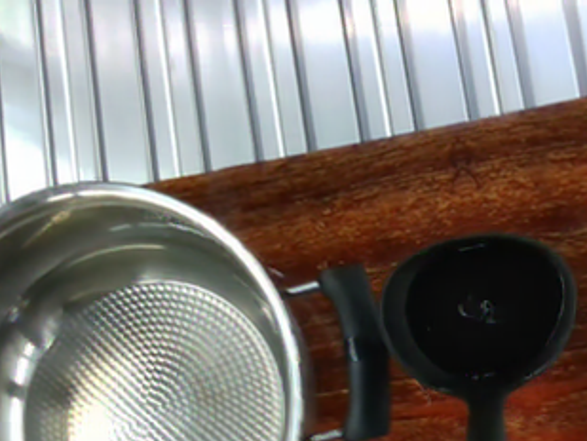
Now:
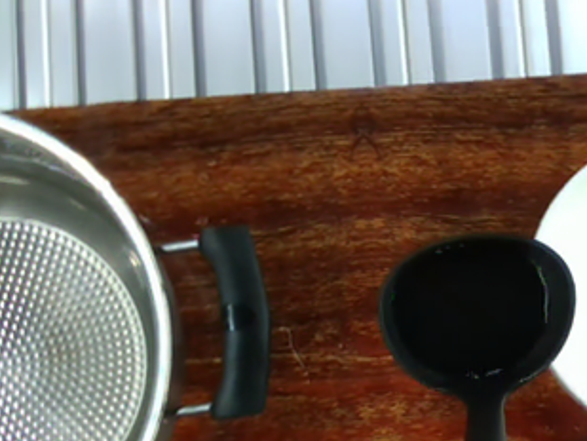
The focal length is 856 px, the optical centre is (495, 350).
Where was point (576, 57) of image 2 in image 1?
out of view
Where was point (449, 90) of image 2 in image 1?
[539, 113]
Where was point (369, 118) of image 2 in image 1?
[466, 151]
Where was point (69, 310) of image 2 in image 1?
[211, 358]
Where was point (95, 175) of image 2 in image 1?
[224, 233]
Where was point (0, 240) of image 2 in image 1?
[147, 301]
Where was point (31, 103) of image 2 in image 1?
[163, 176]
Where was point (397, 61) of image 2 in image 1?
[488, 95]
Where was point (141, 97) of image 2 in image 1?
[259, 159]
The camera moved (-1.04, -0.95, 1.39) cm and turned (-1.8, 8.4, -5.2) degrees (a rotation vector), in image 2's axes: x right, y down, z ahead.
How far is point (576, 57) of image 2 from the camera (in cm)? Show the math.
Same point in image 1: out of view, so can't triangulate
Depth ≈ 59.1 cm
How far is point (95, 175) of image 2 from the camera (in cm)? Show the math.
Same point in image 1: (224, 233)
Lens distortion: small
Corrected for the turn = (224, 233) rotated by (1.8, -8.4, 5.2) degrees = (90, 166)
Parallax in y = 166 − 175 = -9 px, too small to triangulate
Depth ≈ 47.4 cm
